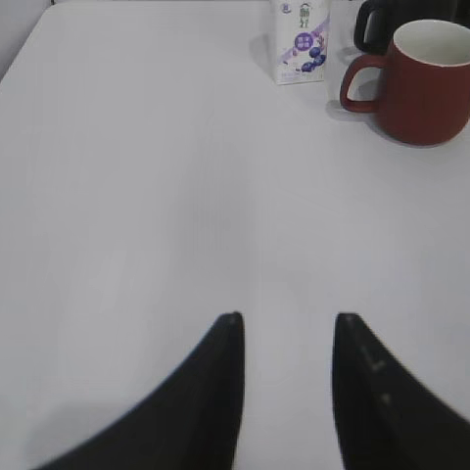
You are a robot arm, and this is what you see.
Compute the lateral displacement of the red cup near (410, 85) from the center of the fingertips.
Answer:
Right 0.104m
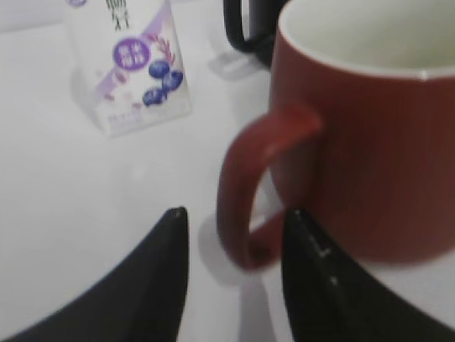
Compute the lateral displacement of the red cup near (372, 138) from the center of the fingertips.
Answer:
Right 0.040m
